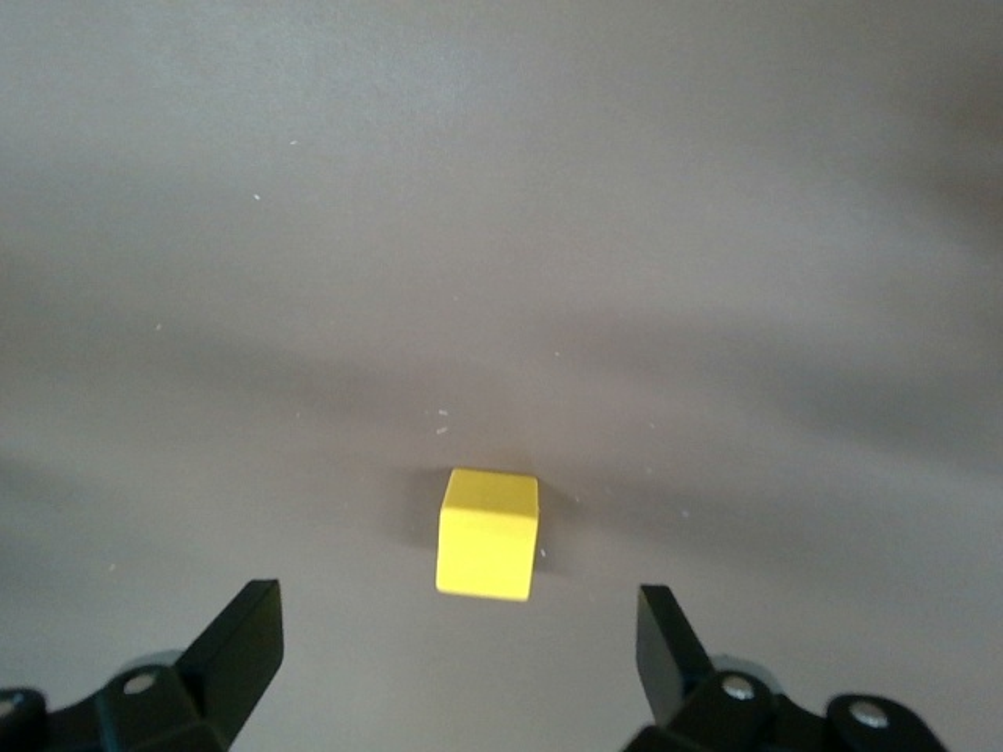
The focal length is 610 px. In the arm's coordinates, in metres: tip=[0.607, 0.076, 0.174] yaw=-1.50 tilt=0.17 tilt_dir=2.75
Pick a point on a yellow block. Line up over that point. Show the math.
Yellow block: at (489, 517)
Spot straight below the gripper: (506, 400)
Error right in the picture ≈ -0.005 m
Error up in the picture ≈ -0.048 m
Picture right, in the arm's axes = (cos(yaw), sin(yaw)) = (cos(-1.50), sin(-1.50)) = (0.071, -0.997)
Picture up, in the arm's axes = (-sin(yaw), cos(yaw)) = (0.997, 0.071)
Move = error right * picture right + error up * picture up = -0.005 * (0.071, -0.997) + (-0.048) * (0.997, 0.071) = (-0.048, 0.002) m
New position = tip + move = (0.607, 0.076) + (-0.048, 0.002) = (0.559, 0.078) m
Distance to move = sqrt((-0.048)^2 + 0.002^2) = 0.048 m
Lined up to begin with (within 0.02 m)? 0.048 >= 0.02, so no
